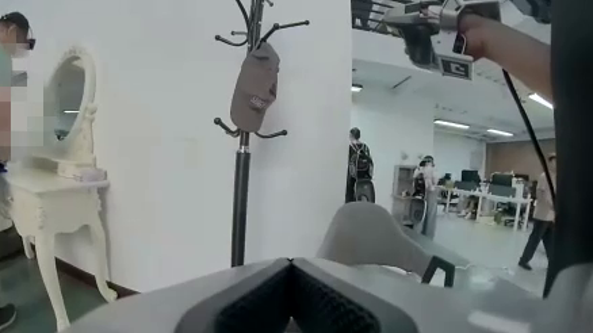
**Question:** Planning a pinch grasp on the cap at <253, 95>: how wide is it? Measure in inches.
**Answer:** 4.8 inches

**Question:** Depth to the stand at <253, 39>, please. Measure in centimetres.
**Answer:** 64.7 centimetres

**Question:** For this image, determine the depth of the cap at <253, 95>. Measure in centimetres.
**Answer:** 57.6 centimetres

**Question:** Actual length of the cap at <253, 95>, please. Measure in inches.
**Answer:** 10.7 inches

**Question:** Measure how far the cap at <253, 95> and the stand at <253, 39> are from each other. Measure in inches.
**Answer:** 9.2 inches

